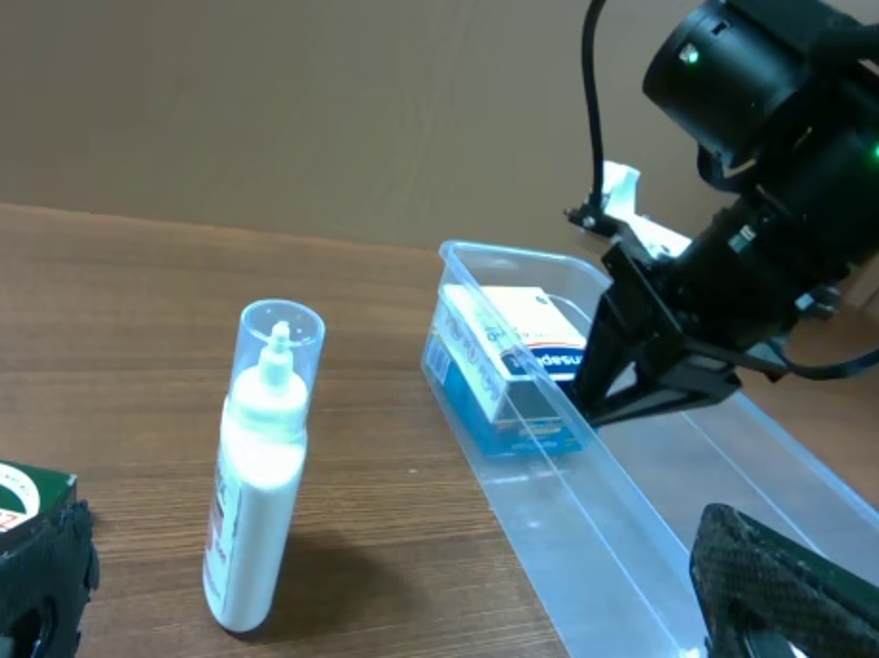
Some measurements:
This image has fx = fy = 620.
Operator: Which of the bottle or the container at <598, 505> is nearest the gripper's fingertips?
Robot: bottle
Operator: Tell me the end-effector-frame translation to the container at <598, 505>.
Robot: right by 8.8 cm; down by 12.2 cm; forward by 13.7 cm
